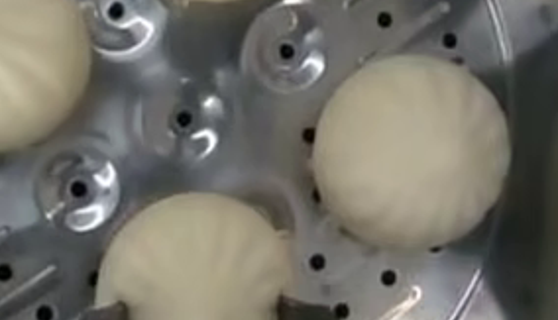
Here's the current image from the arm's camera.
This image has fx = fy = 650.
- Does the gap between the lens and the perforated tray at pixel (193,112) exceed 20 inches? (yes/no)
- no
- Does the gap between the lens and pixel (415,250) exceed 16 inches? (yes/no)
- no
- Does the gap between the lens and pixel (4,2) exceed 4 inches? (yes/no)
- yes
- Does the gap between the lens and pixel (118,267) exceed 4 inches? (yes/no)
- yes
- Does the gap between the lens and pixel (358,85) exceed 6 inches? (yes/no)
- yes
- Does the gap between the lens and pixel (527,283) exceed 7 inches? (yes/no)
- yes
